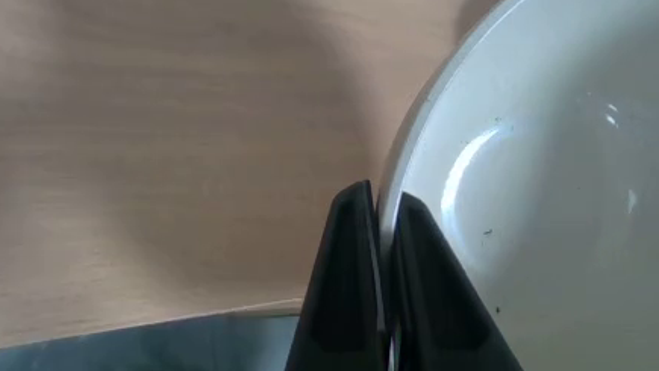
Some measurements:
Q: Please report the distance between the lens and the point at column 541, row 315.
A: 157 millimetres
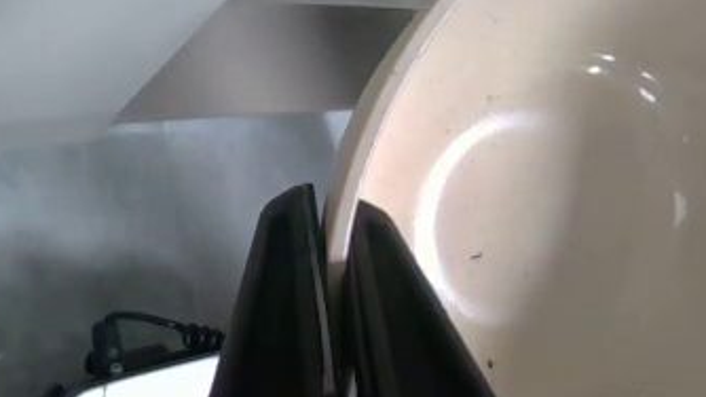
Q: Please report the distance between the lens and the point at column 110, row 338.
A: 581 millimetres
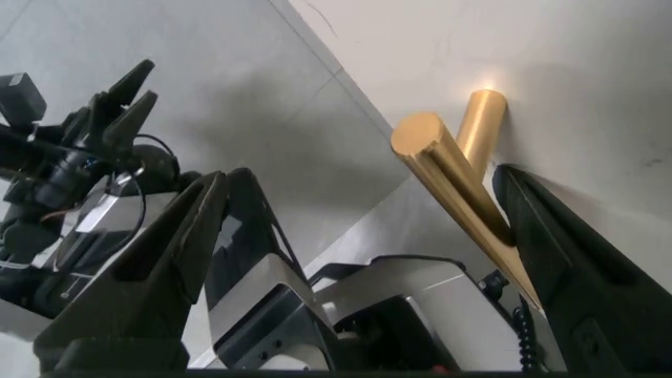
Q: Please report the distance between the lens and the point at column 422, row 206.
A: 915 millimetres
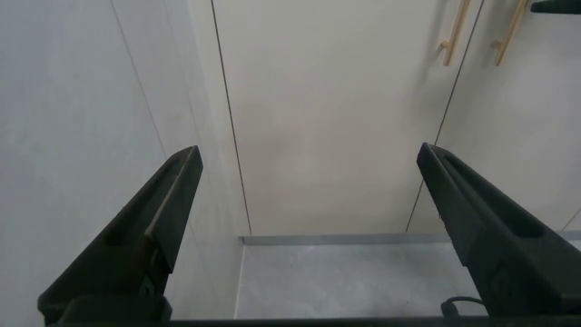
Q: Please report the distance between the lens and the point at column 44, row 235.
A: 170 millimetres
